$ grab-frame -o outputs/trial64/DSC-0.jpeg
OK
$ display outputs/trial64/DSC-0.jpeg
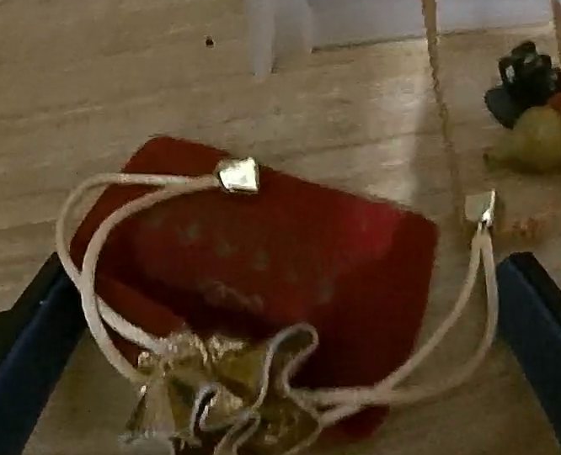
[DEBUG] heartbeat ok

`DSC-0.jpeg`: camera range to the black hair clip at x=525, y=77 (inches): 5.0
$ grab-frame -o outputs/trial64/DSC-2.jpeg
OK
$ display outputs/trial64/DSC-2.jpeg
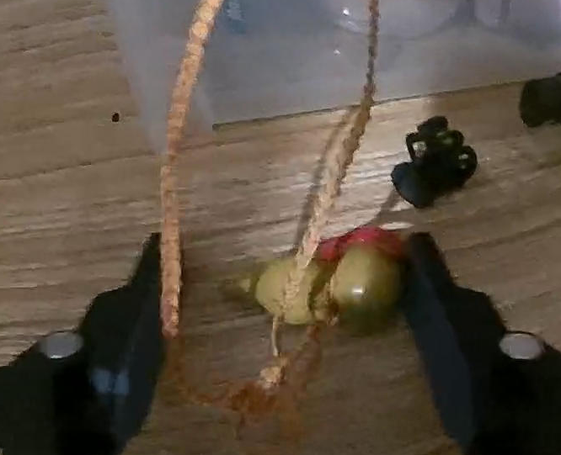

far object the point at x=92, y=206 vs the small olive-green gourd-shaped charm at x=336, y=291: point at x=92, y=206
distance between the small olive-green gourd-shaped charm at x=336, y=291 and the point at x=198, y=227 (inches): 1.7
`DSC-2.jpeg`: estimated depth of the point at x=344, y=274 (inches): 4.5
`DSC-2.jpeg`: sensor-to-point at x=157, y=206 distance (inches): 5.4
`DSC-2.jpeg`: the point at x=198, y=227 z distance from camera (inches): 5.4
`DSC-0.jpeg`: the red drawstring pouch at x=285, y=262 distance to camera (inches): 4.3
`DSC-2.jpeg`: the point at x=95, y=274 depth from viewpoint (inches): 5.1
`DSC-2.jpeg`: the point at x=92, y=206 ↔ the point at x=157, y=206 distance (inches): 0.7
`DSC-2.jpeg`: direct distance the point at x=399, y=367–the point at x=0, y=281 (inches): 4.2
